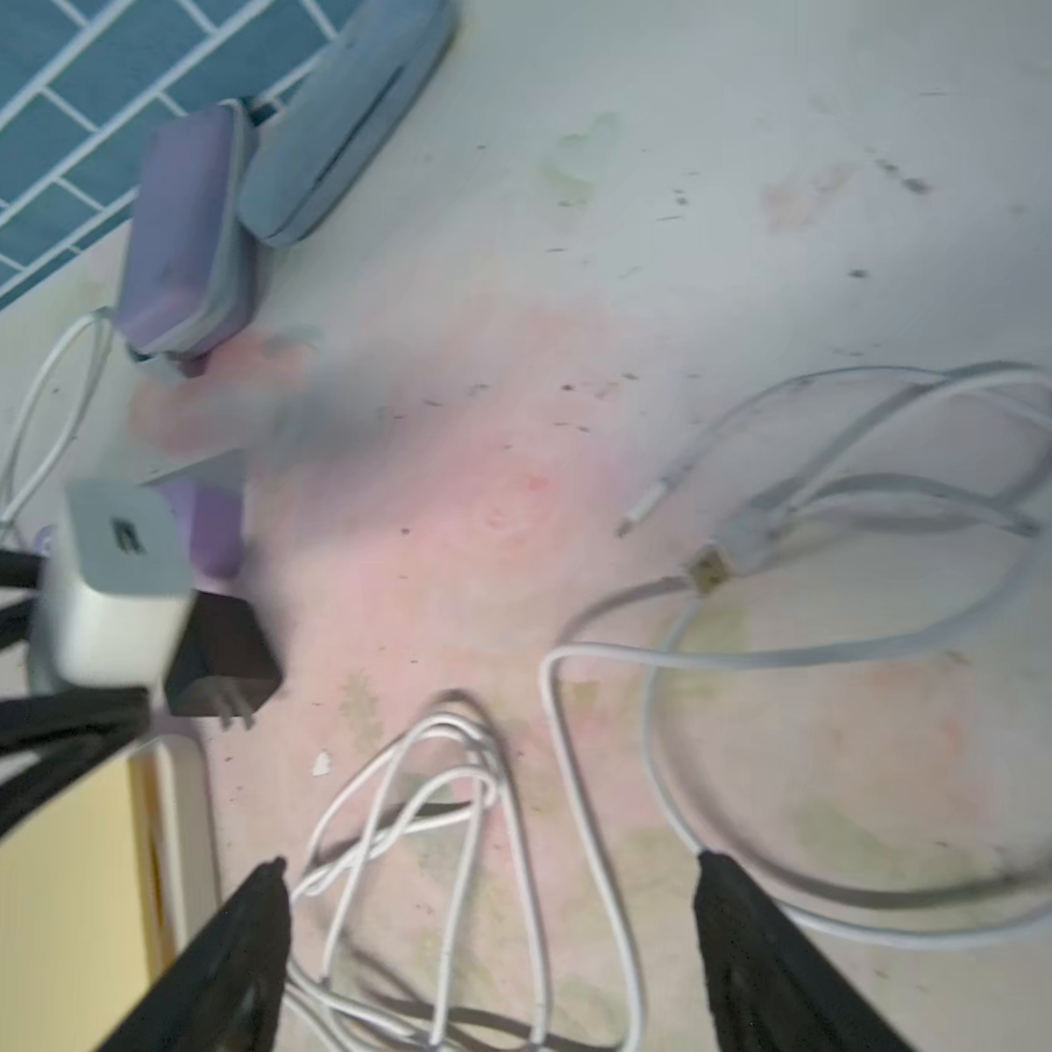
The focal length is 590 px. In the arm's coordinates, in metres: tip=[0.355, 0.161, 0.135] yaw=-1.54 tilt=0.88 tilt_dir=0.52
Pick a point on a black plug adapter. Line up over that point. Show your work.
Black plug adapter: at (222, 669)
Spot straight below the gripper: (664, 806)
Gap right in the picture: about -0.182 m
Gap up in the picture: about 0.046 m
Picture right, in the arm's axes = (cos(yaw), sin(yaw)) = (cos(-1.54), sin(-1.54)) = (0.031, -1.000)
Picture up, in the arm's axes = (-sin(yaw), cos(yaw)) = (1.000, 0.031)
Move = gap right * picture right + gap up * picture up = -0.182 * (0.031, -1.000) + 0.046 * (1.000, 0.031) = (0.040, 0.183) m
New position = tip + move = (0.355, 0.161) + (0.040, 0.183) = (0.395, 0.344) m
Distance to move = sqrt(0.040^2 + 0.183^2) = 0.187 m
Lined up already (within 0.02 m)? 0.187 >= 0.02, so no
